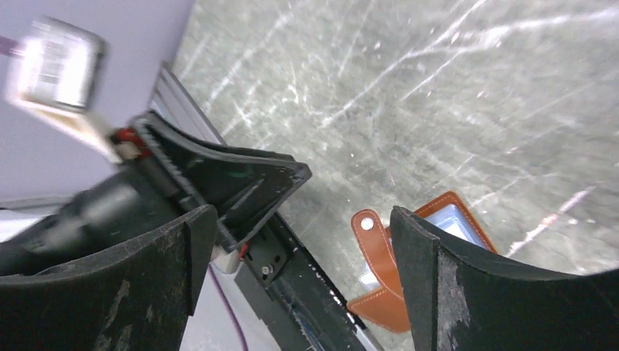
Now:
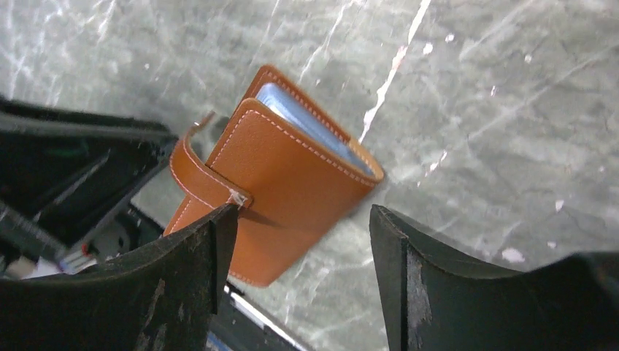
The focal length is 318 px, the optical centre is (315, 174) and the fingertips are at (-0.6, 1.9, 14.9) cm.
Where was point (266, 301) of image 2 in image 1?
[384, 339]
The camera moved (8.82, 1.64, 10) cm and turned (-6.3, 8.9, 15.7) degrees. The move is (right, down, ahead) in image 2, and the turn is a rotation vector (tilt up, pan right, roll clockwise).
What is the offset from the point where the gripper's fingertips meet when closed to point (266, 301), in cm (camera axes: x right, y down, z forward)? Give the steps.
In image 1: (384, 339)
Lens distortion: small
With the camera's turn undone = (384, 339) rotated by (6.3, -8.9, -15.7) degrees = (366, 277)
Parallax in x = 366 - 266 = 100 px
Pixels from centre = 366 - 315 = 51 px
Depth = (focal length * move right - pixels from centre * move ahead) / parallax = (318 * 8.82 - 51 * 10) / 100 = (2804.76 - 510) / 100 = 2294.76 / 100 = 22.9 cm
Right of the camera = (x - centre x) * depth / focal length = (266 - 315) * 22.9 / 318 = -3.5 cm
Down from the camera = (y - centre y) * depth / focal length = (301 - 174) * 22.9 / 318 = 9.1 cm
Offset = (right, down, depth) - fingertips = (-3.5, 9.1, 22.9) - (-0.6, 1.9, 14.9) = (-2.9, 7.2, 8.0) cm
Between the fingers? no
